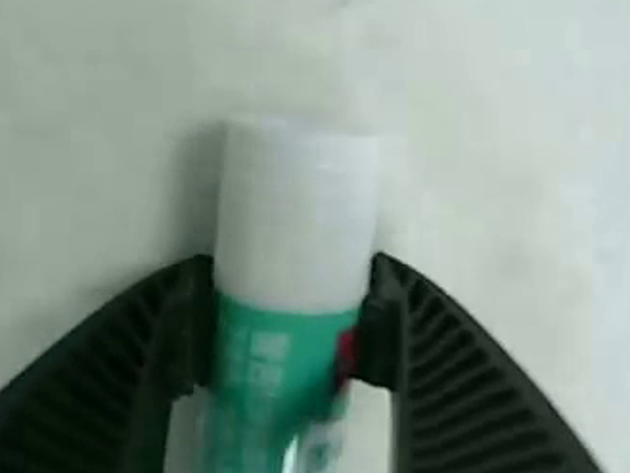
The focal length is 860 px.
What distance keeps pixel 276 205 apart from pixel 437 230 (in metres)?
0.03

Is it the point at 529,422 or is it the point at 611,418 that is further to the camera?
the point at 611,418

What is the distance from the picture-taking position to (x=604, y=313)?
0.14 meters

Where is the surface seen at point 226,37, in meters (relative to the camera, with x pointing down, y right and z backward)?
(-0.029, -0.013, -0.125)

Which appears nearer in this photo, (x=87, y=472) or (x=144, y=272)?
(x=87, y=472)

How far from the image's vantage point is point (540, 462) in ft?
0.31

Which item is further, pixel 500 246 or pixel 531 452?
pixel 500 246

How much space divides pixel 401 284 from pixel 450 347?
17 mm

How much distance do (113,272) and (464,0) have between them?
68mm

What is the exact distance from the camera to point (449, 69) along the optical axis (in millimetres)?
127

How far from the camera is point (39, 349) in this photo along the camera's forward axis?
5.42 inches

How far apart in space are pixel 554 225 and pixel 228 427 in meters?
0.06

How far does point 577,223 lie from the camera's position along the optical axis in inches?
5.30

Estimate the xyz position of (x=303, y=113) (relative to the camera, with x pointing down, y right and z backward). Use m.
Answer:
(-0.018, -0.002, -0.129)

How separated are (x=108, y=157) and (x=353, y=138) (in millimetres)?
39

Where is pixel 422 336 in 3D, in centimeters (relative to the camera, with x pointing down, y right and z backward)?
(1.3, 1.4, -11.3)

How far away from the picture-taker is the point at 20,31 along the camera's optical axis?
12.4 cm

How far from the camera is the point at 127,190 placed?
131 millimetres

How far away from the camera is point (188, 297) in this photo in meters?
0.12

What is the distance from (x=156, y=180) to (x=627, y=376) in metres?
0.08

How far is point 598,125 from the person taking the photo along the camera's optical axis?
13.0 centimetres
